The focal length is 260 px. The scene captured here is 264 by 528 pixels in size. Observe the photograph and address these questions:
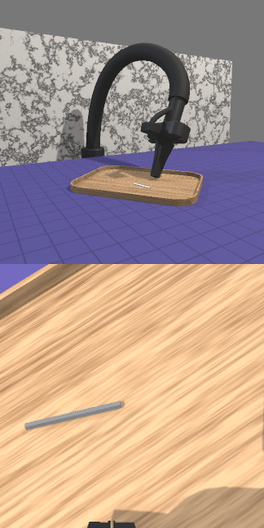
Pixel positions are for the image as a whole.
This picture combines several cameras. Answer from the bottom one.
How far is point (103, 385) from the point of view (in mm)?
131

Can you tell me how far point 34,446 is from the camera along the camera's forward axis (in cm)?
11.7

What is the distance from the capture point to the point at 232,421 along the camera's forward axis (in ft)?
0.386

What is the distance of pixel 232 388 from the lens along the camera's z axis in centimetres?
12.5

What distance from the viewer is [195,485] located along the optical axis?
105 millimetres

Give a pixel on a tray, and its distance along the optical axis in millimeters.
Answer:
[191,455], 111 millimeters

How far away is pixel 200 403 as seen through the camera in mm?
123

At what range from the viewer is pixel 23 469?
112 mm
